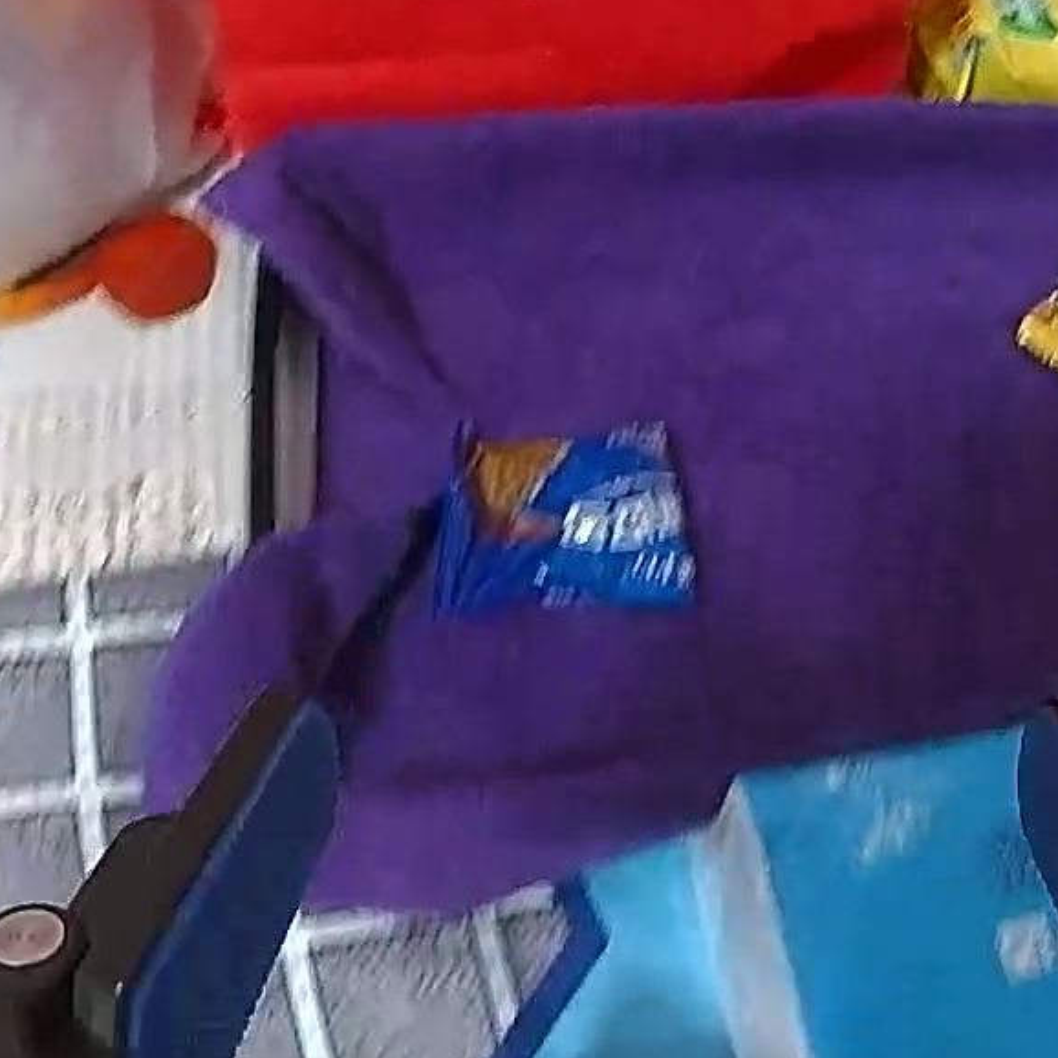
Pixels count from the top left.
If a printed copy of the photo were rotated by 180 degrees once, where would the blue box @ (883, 993) be, right or left?
A: right
B: left
B
Which way must the camera pan, right or left, for the purple towel @ (789, 315) to arrive at the middle of the frame?
A: right
B: left
A
When adding a border on one side to centre the blue box @ (883, 993), which side is left without a border, left or right?
A: right
B: left
B
